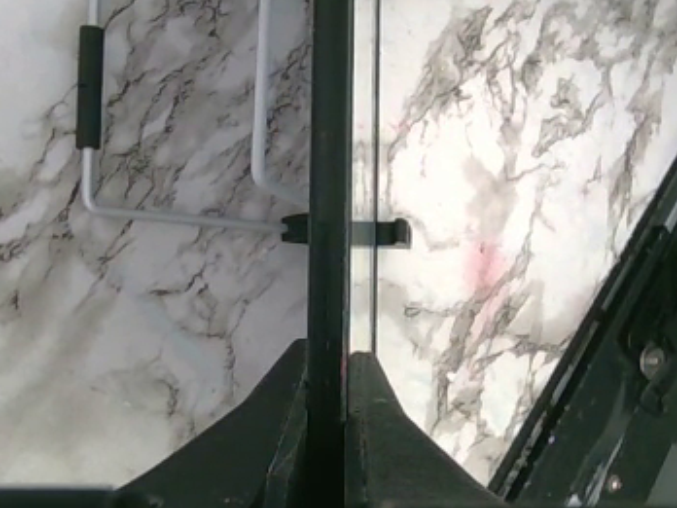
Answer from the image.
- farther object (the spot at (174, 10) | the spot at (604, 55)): the spot at (604, 55)
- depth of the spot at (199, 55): 37 cm
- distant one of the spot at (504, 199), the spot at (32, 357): the spot at (504, 199)
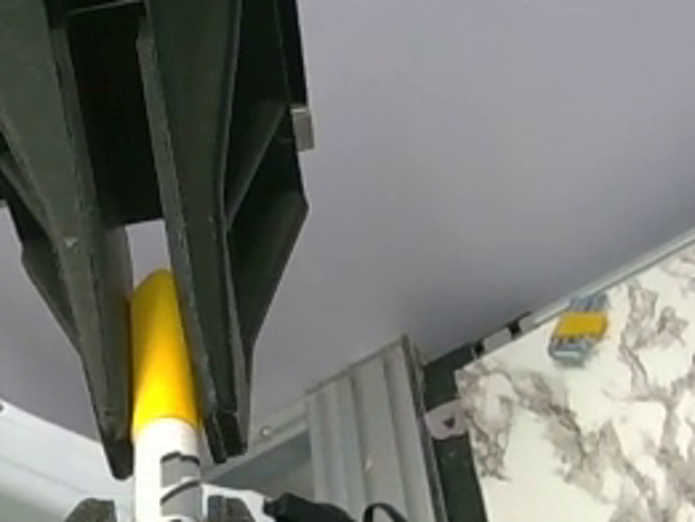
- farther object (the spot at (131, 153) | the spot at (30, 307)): the spot at (30, 307)
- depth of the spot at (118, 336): 17 cm
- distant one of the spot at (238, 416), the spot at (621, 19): the spot at (621, 19)
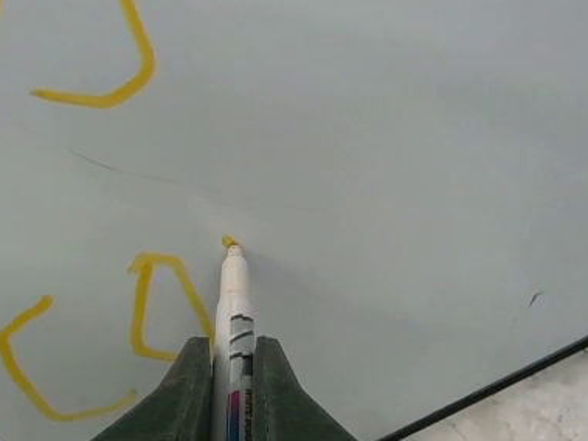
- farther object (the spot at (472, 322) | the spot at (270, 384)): the spot at (472, 322)
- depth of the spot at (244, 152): 18 cm
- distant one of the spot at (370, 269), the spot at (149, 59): the spot at (370, 269)
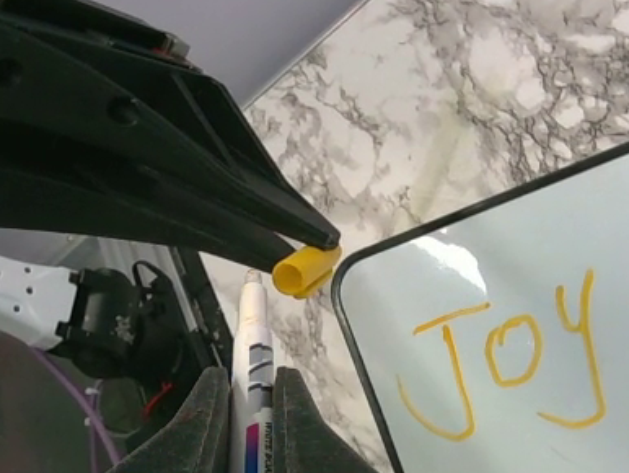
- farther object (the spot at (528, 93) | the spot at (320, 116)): the spot at (320, 116)
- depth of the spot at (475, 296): 34 cm
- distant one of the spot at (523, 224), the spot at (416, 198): the spot at (416, 198)
